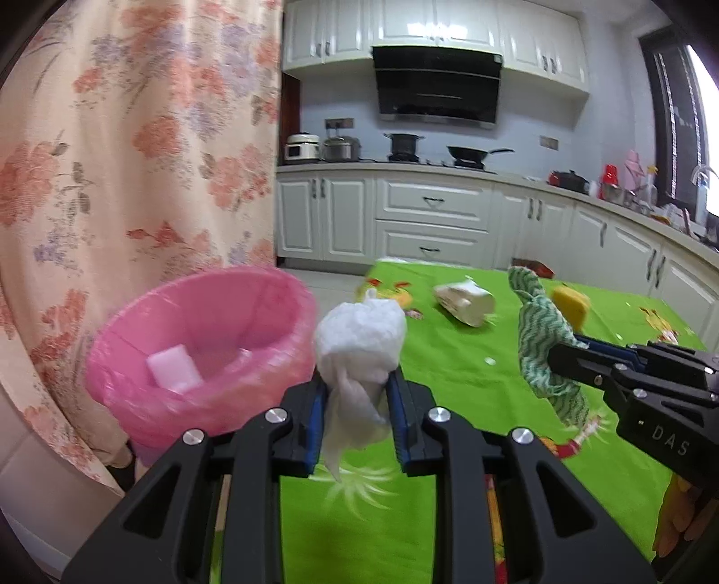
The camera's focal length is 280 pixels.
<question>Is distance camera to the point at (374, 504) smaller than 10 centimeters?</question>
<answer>Nope</answer>
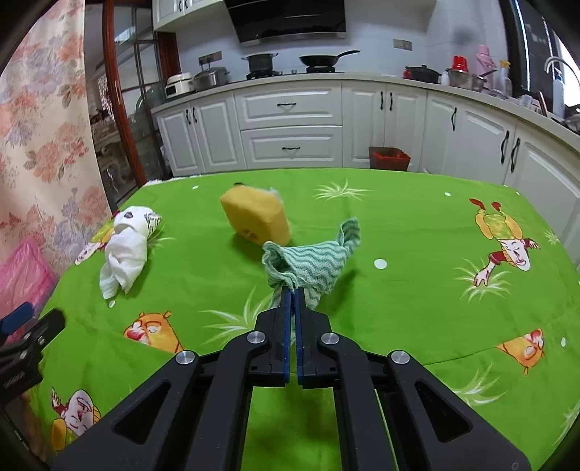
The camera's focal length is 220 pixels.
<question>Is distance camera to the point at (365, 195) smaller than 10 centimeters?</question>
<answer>Nope</answer>
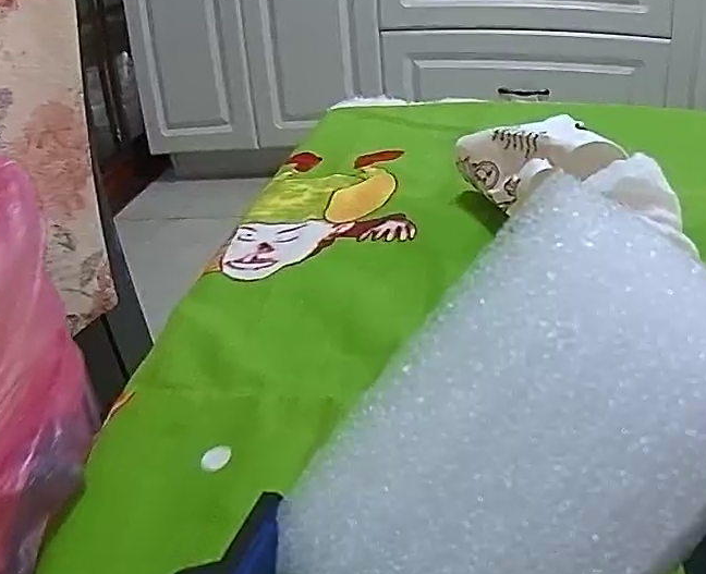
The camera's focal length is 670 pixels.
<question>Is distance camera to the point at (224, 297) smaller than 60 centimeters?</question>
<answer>Yep</answer>
